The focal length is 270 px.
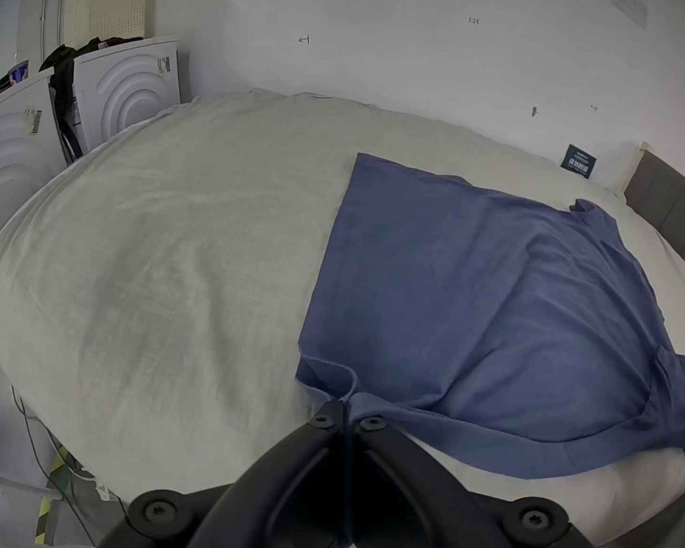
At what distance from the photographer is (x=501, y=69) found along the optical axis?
72.6cm

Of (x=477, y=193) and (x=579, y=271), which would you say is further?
(x=477, y=193)

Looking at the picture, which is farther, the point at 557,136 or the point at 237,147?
the point at 557,136

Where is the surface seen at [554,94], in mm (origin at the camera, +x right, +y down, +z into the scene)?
(849, -752, 703)

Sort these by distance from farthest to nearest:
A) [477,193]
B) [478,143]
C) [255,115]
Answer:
[478,143]
[255,115]
[477,193]

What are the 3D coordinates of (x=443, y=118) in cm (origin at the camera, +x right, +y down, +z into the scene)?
(40.9, -64.6, 94.2)

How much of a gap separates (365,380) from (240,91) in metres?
1.374

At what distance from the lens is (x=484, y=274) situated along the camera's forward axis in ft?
0.886

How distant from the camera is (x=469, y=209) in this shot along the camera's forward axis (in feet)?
1.183

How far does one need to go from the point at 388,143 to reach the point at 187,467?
0.605 meters

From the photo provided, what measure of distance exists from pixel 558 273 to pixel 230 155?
55.1cm

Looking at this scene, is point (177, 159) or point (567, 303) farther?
point (177, 159)

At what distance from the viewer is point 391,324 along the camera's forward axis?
218 mm

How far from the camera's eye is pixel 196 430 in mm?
144

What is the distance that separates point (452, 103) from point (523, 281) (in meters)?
0.962

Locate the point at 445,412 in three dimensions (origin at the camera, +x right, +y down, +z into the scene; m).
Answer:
(0.073, 0.099, 0.167)

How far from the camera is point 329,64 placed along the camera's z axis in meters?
0.894

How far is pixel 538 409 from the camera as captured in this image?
0.540 ft

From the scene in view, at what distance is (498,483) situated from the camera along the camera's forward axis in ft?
0.429

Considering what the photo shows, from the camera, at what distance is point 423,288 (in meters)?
0.249

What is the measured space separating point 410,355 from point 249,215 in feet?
0.781

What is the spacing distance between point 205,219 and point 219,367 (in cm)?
19.2

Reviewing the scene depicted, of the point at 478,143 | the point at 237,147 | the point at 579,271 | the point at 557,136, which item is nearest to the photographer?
the point at 579,271
